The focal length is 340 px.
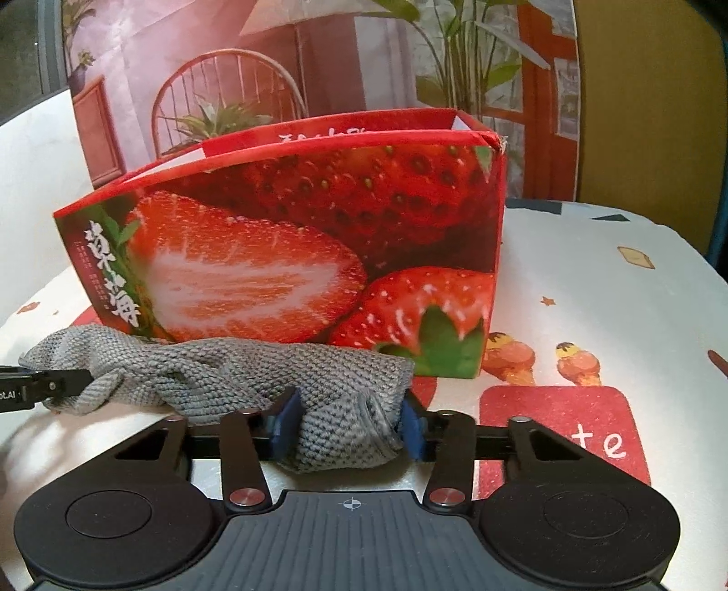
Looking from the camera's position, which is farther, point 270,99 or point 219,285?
point 270,99

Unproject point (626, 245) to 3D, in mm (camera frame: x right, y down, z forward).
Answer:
(326, -85, 296)

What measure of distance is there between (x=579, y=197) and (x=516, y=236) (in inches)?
13.66

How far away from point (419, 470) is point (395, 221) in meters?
0.112

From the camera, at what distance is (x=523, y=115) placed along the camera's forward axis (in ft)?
1.523

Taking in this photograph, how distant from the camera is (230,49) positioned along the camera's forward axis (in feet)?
1.630

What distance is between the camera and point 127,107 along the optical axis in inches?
23.80

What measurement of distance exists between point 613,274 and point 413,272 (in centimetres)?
24.7

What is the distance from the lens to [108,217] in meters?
0.173

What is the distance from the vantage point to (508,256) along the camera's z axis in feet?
0.973

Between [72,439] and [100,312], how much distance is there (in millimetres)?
115

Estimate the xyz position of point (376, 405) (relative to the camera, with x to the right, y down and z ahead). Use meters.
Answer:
(0.010, 0.033, 0.124)

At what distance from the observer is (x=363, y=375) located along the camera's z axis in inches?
5.49

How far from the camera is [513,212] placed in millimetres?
388

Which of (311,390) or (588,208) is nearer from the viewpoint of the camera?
(311,390)

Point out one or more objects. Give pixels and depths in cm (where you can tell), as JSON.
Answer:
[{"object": "cloth", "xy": [255, 378], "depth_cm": 15.5}, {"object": "box", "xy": [319, 255], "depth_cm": 15.7}, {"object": "yellow wall", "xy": [646, 114]}]

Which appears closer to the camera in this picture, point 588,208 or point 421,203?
point 421,203

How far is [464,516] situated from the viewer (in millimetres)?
52
